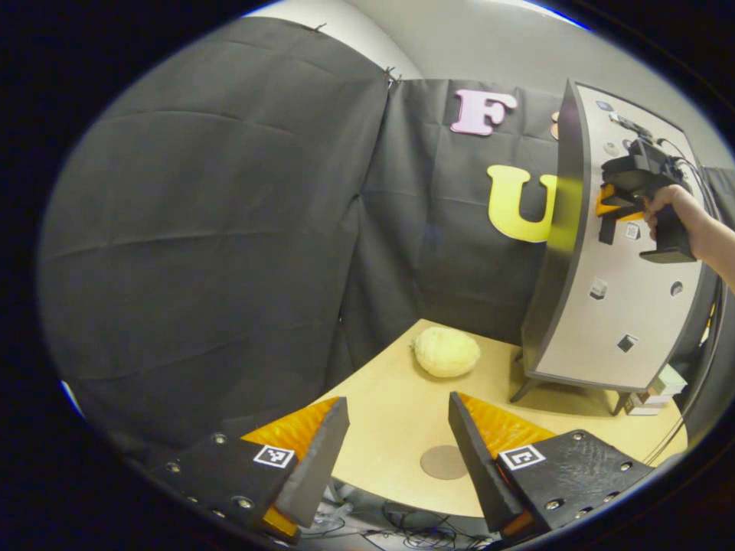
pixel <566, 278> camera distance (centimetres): 36.3
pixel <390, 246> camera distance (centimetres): 101.4
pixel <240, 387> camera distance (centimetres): 74.8
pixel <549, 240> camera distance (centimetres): 59.4
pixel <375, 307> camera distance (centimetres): 107.8
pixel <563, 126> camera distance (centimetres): 41.2
